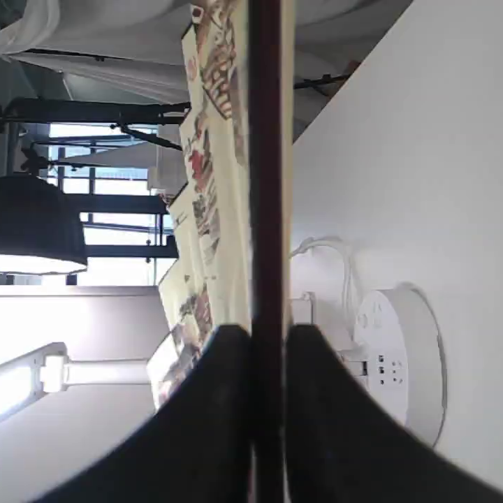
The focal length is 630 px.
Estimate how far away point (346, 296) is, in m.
0.769
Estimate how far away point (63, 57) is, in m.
2.478
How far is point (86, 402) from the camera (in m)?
3.488
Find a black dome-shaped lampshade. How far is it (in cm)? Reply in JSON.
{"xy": [15, 235], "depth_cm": 335.2}
